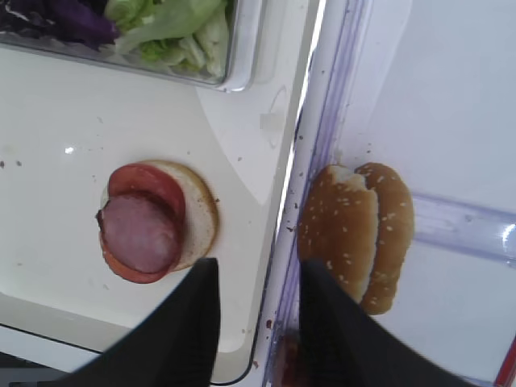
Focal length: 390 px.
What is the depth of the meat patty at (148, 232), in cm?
28.8
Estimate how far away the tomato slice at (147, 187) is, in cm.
26.2
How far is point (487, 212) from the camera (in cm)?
25.9
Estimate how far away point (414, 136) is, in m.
0.254
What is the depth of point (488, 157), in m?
0.250
